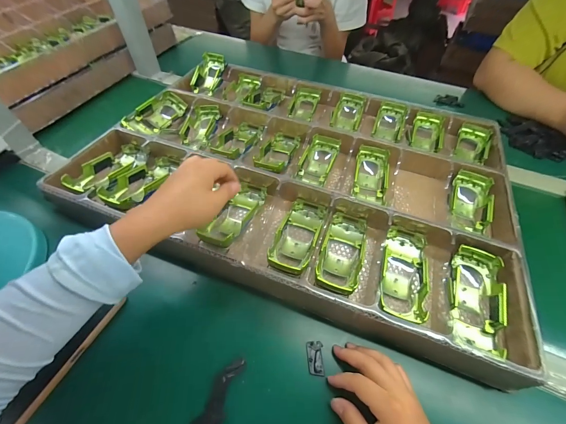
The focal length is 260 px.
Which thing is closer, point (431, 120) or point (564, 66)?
point (431, 120)

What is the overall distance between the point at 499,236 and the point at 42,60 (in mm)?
860

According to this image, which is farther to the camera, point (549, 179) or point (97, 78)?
point (97, 78)

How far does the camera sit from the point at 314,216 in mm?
399

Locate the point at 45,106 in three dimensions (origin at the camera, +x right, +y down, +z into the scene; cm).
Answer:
(-46.0, -20.5, 50.2)

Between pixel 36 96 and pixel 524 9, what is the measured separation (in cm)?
106.6

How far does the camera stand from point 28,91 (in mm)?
484

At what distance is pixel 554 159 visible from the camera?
0.514 metres

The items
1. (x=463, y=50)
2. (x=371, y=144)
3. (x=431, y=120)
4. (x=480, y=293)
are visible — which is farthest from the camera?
(x=463, y=50)

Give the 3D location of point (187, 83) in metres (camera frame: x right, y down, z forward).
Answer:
(-0.213, -0.287, 0.577)

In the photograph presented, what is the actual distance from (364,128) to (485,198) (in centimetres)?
27.2

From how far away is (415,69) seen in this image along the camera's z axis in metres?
1.645

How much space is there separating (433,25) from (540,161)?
1.597 m

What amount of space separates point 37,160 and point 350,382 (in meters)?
0.622

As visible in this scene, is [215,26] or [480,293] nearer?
[480,293]

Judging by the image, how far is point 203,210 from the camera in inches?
10.39

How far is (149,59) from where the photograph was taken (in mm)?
635

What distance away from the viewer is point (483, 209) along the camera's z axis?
0.401 m

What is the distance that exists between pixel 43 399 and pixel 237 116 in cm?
47.9

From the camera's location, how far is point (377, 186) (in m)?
0.441

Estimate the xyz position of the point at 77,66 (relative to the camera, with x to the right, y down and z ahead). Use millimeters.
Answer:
(-447, -317, 563)

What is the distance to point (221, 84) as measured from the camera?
58.4 cm

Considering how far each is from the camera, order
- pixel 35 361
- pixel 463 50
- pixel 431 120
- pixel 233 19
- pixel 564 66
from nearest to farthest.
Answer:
pixel 35 361 < pixel 431 120 < pixel 564 66 < pixel 463 50 < pixel 233 19
